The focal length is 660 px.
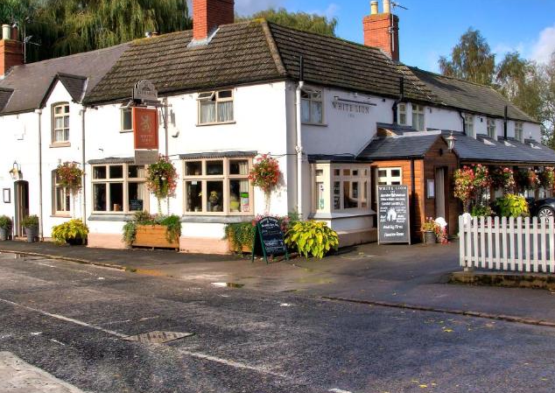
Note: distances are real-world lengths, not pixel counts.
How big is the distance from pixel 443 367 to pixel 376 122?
17.2 m

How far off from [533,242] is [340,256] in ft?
21.9

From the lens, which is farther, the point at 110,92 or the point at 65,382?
the point at 110,92

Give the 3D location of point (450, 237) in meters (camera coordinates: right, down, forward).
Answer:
(5.80, 1.37, 22.31)

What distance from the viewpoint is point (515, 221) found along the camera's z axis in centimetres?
1438

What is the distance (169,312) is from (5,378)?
4135 millimetres

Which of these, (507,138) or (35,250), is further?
(507,138)

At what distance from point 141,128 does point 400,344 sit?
607 inches

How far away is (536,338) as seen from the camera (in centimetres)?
900

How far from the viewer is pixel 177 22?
36.7 meters

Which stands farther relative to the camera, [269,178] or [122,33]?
[122,33]

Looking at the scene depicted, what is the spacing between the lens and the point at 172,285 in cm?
1494

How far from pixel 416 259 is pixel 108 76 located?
1430 centimetres

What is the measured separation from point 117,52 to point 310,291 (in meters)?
17.9

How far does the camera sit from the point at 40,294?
1364 cm

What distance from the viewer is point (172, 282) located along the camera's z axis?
15.6m

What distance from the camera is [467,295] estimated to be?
40.3ft

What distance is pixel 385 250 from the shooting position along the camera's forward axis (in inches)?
782

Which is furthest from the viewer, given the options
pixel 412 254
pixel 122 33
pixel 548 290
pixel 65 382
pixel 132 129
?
pixel 122 33

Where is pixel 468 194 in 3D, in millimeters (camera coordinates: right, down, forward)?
(6477, -66, 22471)

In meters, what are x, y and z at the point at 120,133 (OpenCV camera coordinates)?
(-5.72, -2.30, 24.11)

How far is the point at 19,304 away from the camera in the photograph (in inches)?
489

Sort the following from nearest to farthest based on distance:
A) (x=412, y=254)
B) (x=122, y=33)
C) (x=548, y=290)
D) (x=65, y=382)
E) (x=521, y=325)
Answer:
(x=65, y=382) → (x=521, y=325) → (x=548, y=290) → (x=412, y=254) → (x=122, y=33)
